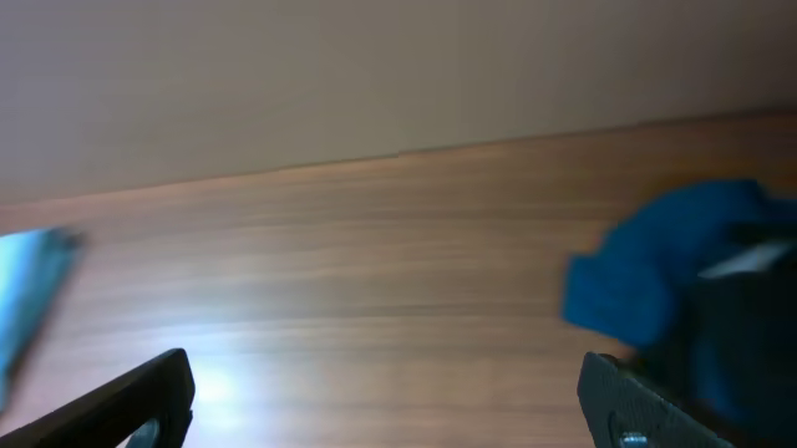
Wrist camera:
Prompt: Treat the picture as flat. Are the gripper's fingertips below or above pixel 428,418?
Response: above

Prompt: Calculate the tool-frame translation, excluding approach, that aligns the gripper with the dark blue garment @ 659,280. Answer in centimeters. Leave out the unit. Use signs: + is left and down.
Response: -27.5, 15.8

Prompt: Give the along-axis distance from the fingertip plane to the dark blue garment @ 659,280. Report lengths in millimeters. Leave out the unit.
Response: 286

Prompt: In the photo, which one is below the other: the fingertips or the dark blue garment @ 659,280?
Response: the fingertips

